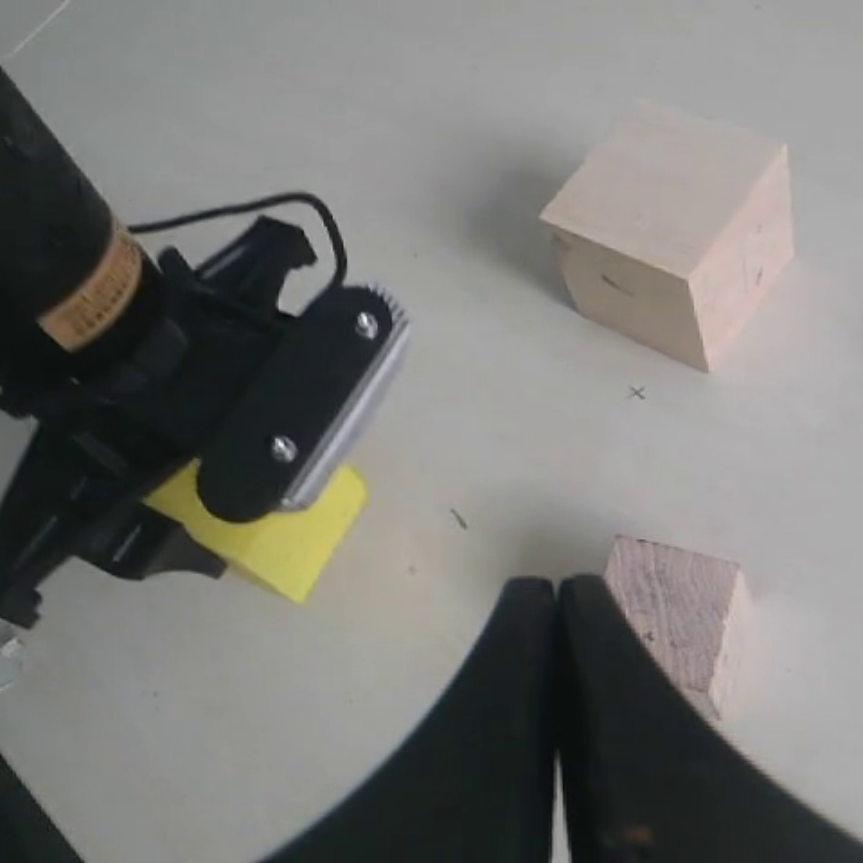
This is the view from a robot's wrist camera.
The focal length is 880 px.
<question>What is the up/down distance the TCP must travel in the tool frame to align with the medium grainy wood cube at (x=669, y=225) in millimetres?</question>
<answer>up by 10 mm</answer>
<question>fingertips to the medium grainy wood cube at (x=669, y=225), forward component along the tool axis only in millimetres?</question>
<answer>about 276 mm</answer>
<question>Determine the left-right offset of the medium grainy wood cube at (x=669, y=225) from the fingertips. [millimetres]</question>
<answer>right by 54 mm</answer>
